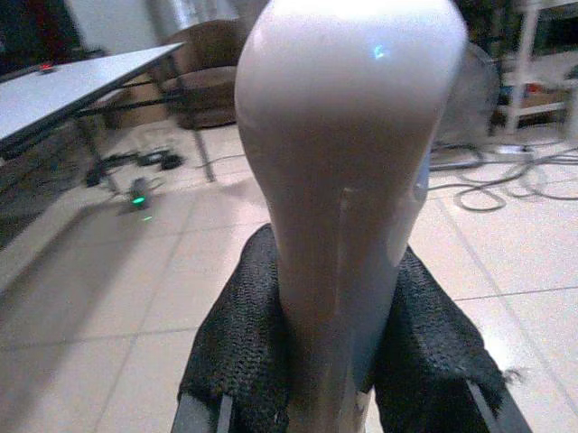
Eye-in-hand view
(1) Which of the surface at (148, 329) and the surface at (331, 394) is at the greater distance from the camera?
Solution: surface at (148, 329)
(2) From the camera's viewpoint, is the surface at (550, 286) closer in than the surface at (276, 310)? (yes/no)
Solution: no
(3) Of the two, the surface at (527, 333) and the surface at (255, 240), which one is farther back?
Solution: surface at (527, 333)
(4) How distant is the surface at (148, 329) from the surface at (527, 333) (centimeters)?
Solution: 96.3
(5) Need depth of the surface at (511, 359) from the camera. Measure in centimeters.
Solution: 80.3
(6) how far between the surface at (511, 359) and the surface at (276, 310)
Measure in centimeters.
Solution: 93.3
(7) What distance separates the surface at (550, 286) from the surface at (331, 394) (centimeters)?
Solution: 109.3
